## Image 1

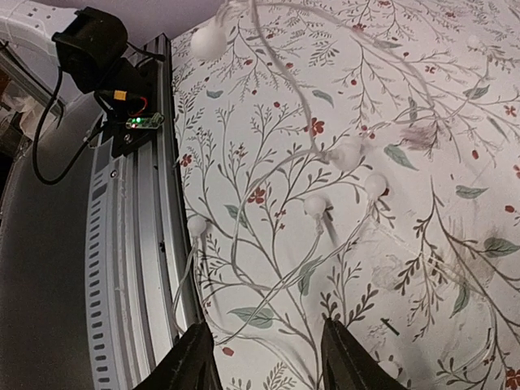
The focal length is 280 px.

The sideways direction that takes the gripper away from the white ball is left.
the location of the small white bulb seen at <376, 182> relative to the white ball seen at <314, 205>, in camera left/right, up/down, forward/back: 4.4 centimetres to the right, 1.6 centimetres up and 1.1 centimetres back
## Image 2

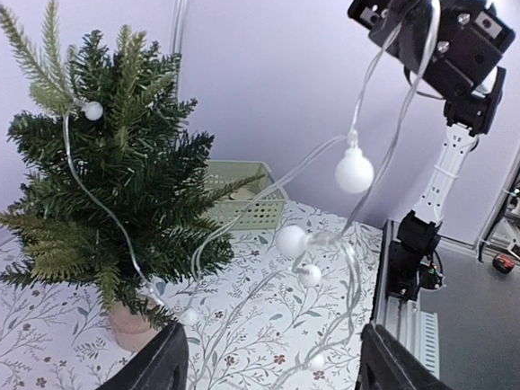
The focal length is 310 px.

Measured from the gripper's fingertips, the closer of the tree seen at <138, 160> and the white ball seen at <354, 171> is the white ball.
